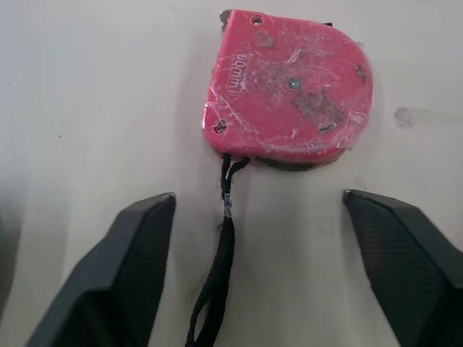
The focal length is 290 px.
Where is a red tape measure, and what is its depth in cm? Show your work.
Position in the image: (289, 94)
Opposite edges: (211, 77), (370, 105)
Apparent span = sqrt((370 - 211)^2 + (105 - 77)^2) = 161 px
Physical span ≈ 5.8 cm
Distance = focal length * physical span / apparent span = 290 * 5.8 / 161 = 10.4 cm
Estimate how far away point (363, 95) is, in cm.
10.3
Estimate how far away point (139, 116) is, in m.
0.118
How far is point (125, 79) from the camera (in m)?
0.125
